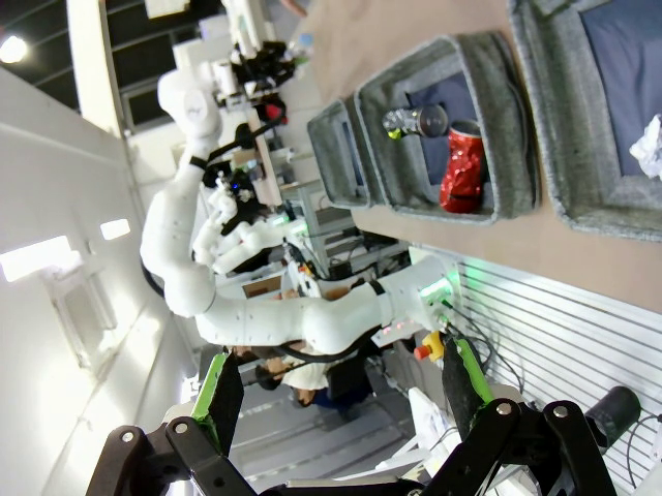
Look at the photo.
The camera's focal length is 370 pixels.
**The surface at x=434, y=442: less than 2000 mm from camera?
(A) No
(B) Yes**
B

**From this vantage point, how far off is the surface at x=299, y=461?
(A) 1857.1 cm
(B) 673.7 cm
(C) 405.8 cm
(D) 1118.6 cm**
C

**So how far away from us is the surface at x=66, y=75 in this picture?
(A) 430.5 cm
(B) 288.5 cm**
A

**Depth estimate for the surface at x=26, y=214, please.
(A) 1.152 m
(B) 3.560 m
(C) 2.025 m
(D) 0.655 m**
C

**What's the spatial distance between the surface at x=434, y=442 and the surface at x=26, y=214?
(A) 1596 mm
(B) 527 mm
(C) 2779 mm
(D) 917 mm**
C

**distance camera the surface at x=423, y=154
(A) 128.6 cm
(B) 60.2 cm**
B

